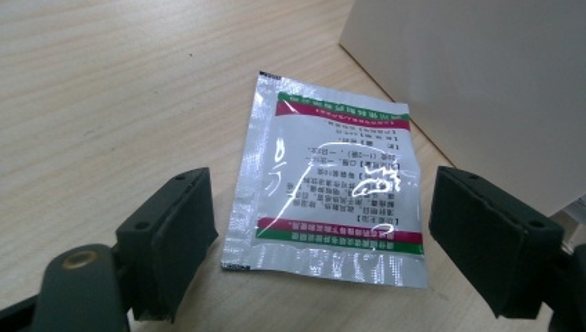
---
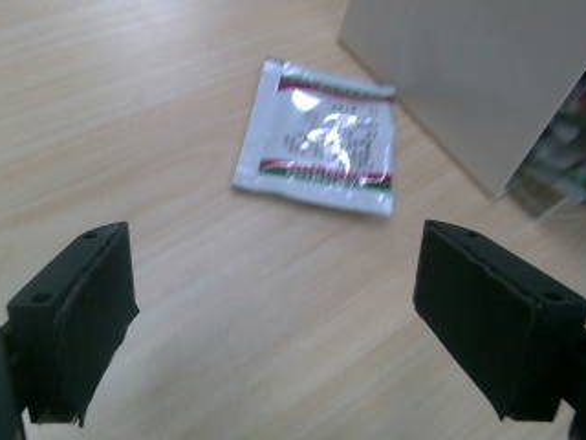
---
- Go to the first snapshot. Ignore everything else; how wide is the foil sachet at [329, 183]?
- That'd be about 0.069 m.
